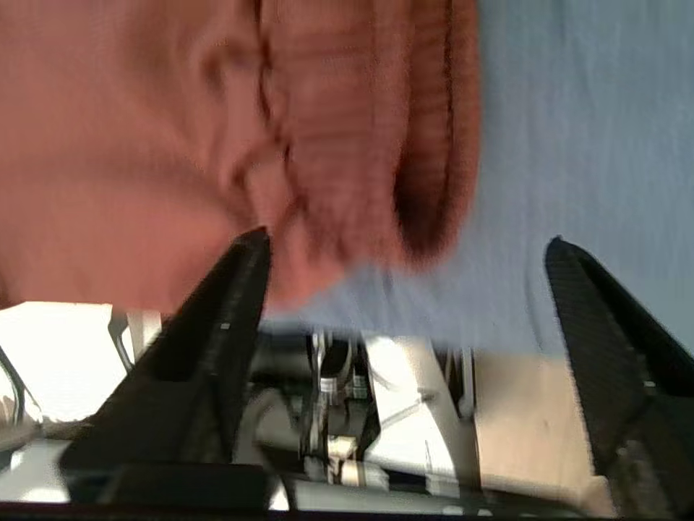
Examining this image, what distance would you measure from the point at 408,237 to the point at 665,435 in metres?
0.100

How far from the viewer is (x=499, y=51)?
13.1 cm

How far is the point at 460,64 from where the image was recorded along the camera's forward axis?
13.3 centimetres

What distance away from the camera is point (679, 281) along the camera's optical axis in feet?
0.531

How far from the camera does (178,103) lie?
0.163 meters

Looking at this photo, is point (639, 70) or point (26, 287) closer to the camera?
point (639, 70)

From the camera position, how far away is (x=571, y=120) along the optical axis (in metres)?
0.136

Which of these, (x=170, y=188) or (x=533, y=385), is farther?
(x=533, y=385)

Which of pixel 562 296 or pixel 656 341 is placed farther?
pixel 562 296

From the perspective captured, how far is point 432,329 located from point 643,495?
14.0 cm

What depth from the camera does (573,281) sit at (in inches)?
4.04

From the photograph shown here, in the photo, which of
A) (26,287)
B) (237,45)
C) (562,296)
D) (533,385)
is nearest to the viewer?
(562,296)

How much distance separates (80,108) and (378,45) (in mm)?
120

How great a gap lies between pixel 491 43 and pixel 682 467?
0.374 feet

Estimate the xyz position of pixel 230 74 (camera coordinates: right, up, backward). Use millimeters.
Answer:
(-38, 61, -154)

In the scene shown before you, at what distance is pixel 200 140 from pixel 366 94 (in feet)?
0.218

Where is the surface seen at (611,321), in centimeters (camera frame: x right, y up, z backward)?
(5.1, -1.2, -8.7)

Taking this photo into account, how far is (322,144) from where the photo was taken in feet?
0.496

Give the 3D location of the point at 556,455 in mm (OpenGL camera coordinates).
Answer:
(431, -402, -934)

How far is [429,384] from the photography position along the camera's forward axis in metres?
0.571

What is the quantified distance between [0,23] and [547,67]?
18.7cm

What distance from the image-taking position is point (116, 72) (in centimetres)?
16.4

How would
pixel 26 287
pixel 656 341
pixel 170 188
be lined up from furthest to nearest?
pixel 26 287, pixel 170 188, pixel 656 341
